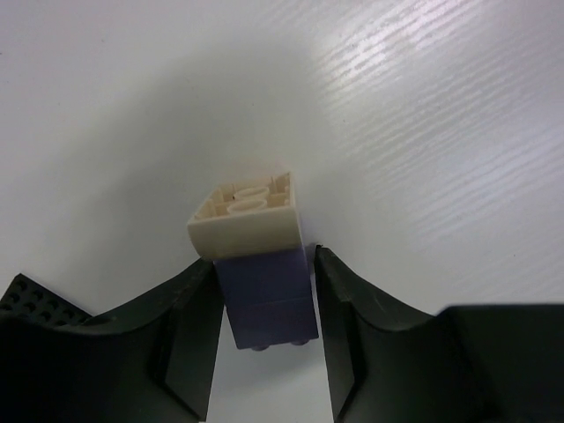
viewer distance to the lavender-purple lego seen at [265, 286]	4.7 in.
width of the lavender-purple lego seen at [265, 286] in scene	1.2 in.
